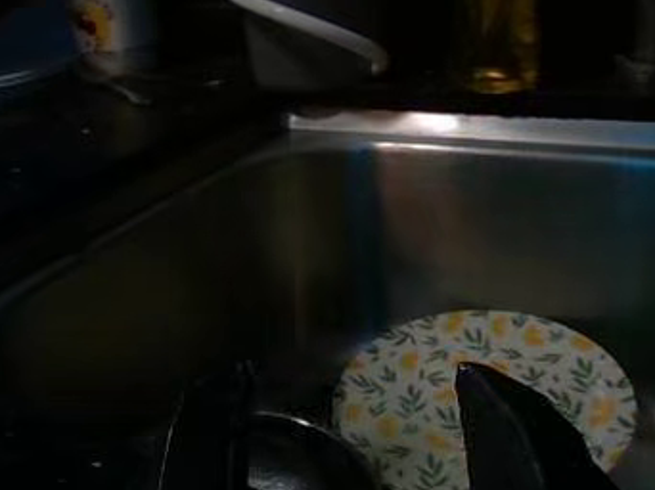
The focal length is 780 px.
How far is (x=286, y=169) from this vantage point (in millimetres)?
577

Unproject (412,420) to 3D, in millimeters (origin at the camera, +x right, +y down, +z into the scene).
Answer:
(55, 115, 504)

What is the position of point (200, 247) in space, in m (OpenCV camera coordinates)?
(-0.087, 0.002, 0.518)

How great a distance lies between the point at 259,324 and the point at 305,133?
0.150 metres

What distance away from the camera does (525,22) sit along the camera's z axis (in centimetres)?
52.3

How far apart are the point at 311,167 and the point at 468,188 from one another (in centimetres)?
11.7

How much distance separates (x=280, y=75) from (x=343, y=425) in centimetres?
27.7

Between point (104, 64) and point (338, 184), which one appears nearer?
point (338, 184)

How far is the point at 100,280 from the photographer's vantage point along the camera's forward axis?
444mm

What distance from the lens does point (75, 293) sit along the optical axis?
0.428 m

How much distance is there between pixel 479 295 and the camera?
0.574 m

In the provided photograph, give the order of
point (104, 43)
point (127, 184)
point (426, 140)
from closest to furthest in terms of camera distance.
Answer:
point (127, 184)
point (426, 140)
point (104, 43)

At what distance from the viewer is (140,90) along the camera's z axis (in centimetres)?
65.4

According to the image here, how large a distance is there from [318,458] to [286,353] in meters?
0.147

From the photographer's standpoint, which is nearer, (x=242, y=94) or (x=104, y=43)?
(x=242, y=94)

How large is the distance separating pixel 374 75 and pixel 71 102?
0.255m

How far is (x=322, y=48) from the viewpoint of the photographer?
1.896ft

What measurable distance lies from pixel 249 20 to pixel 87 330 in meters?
0.289

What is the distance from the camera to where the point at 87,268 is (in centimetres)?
43.6

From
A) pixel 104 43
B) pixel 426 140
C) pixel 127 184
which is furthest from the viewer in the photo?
pixel 104 43

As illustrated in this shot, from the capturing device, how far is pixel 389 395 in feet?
1.731

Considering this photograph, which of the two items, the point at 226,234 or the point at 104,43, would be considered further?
the point at 104,43

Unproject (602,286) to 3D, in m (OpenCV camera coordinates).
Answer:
(0.186, 0.028, 0.530)
